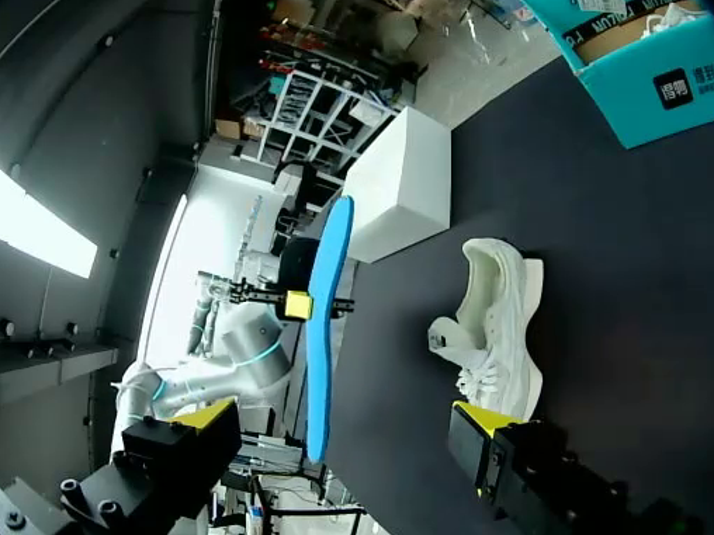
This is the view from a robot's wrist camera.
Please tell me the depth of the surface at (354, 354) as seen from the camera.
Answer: Roughly 856 millimetres from the viewpoint.
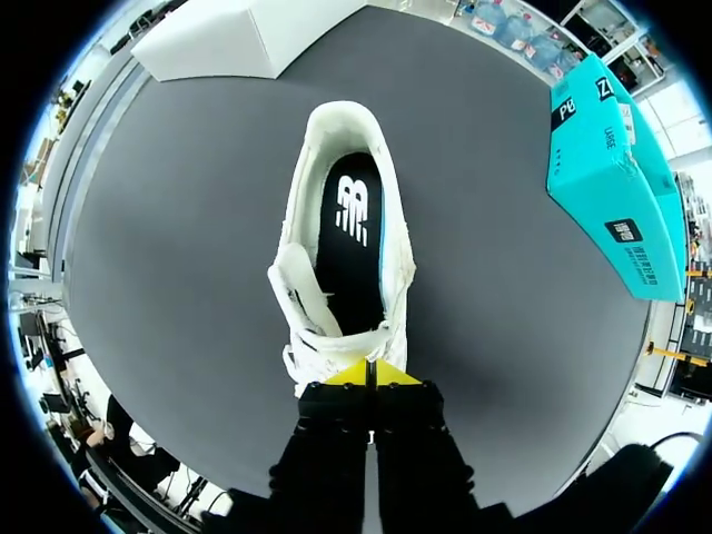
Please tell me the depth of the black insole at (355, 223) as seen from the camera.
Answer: Roughly 191 millimetres from the viewpoint.
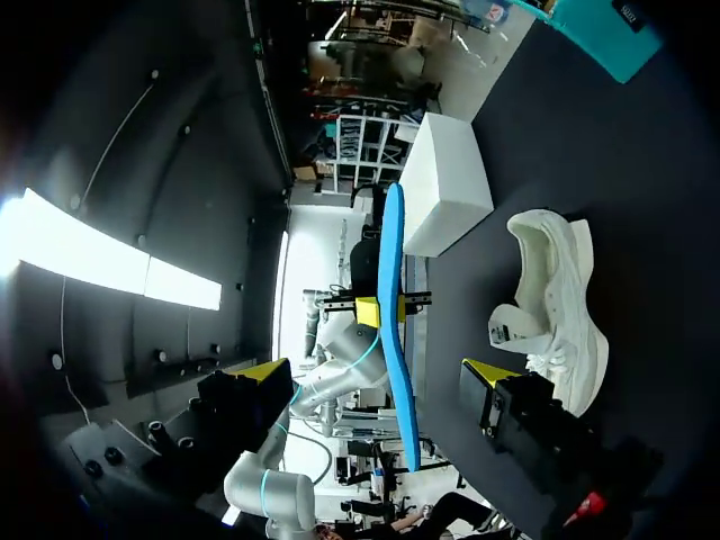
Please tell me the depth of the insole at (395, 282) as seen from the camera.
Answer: Roughly 165 millimetres from the viewpoint.
